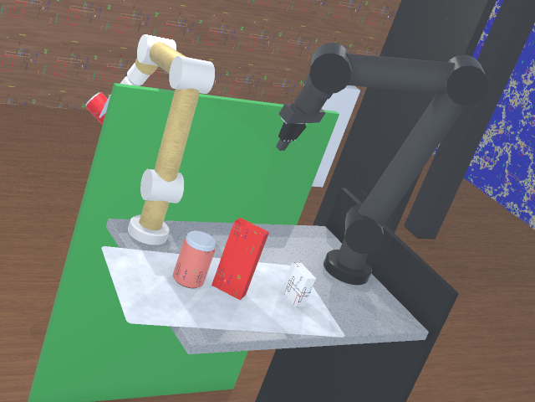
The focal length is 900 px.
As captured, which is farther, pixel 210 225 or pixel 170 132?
pixel 210 225

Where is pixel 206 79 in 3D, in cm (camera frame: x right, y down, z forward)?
(-14.8, -29.5, 219.1)

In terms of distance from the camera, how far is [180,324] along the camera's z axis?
2048mm

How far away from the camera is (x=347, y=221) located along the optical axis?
2.491m

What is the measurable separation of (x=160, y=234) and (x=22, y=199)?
5.872 ft

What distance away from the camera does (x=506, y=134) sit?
592.2 cm

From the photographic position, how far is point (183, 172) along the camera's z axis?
102.54 inches

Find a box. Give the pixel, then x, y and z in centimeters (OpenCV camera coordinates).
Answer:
(240, 258), at (-6.6, 14.0, 219.5)

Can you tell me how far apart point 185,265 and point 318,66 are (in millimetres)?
591

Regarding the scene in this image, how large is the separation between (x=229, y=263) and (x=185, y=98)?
0.419 m

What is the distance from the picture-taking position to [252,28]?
5380mm

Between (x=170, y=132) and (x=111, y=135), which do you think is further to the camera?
(x=111, y=135)

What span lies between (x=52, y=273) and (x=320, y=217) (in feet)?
4.364

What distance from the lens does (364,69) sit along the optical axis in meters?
2.257

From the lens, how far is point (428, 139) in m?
2.343

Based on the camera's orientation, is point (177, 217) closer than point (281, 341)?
No

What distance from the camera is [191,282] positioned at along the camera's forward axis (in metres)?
2.189

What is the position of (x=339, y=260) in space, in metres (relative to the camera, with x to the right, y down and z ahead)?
(0.203, 0.166, 2.520)
